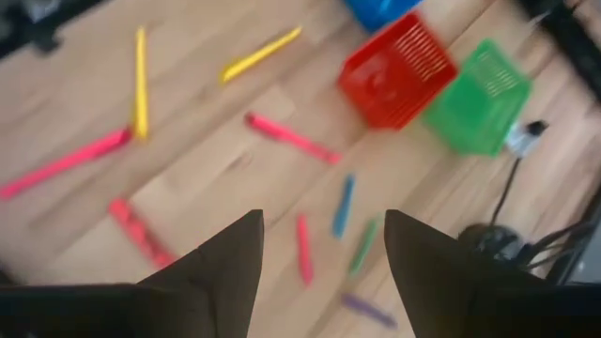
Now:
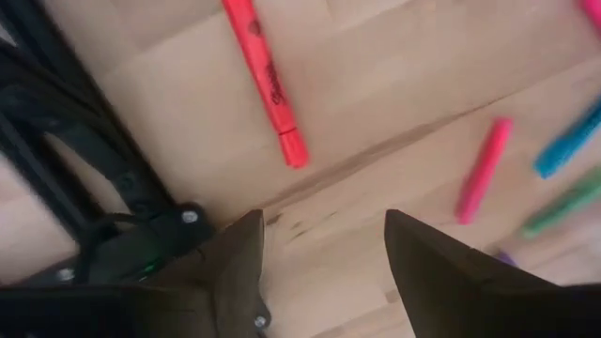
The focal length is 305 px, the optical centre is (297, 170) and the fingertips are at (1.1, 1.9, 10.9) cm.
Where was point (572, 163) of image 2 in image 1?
[354, 222]
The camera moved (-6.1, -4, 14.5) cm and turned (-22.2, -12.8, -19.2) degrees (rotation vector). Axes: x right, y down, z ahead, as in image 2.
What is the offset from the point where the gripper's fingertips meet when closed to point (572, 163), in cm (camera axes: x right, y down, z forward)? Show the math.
Same point in image 1: (354, 222)
Lens distortion: small
With the camera's turn undone = (354, 222) rotated by (22.2, 12.8, 19.2) degrees = (426, 133)
Shift in x = 426 - 572 = -146 px
Pixels from centre = 426 - 297 = 129 px
Depth = (focal length * move right - pixels from centre * move ahead) / shift = (305 * (-6.1) - 129 * 14.5) / (-146) = (-1860.5 - 1870.5) / (-146) = -3731 / (-146) = 25.6 cm
Right of the camera: about 23.4 cm
Down from the camera: about -0.6 cm
From the fingertips = (right, down, depth) - fingertips = (23.4, -0.6, 25.6) - (1.1, 1.9, 10.9) = (22.3, -2.5, 14.7) cm
Would the fingertips close on that exact spot? no
